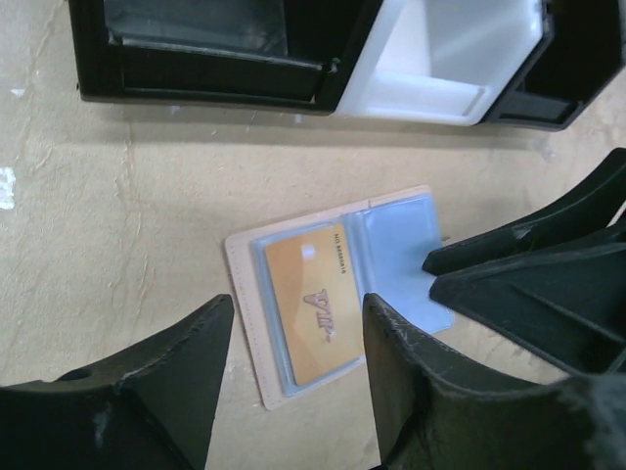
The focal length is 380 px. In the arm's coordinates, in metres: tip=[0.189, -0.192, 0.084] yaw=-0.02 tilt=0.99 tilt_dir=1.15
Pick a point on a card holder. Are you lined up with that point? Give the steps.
Card holder: at (305, 271)
Spot straight below the gripper: (235, 288)
Offset right in the image ≈ 0.044 m
Offset up in the image ≈ 0.008 m
Image right, in the arm's axes = (cos(yaw), sin(yaw)) = (cos(-0.02), sin(-0.02)) = (1.000, -0.020)
Image up, in the arm's axes = (-sin(yaw), cos(yaw)) = (0.020, 1.000)
Move = offset right × image right + offset up × image up = 0.044 × (1.000, -0.020) + 0.008 × (0.020, 1.000) = (0.044, 0.007) m
Target = tip + move = (0.189, -0.192) + (0.044, 0.007) = (0.233, -0.185) m
Length of the move = √(0.044² + 0.007²) = 0.045 m
Lined up (within 0.02 m)? 0.045 ≥ 0.02, so no
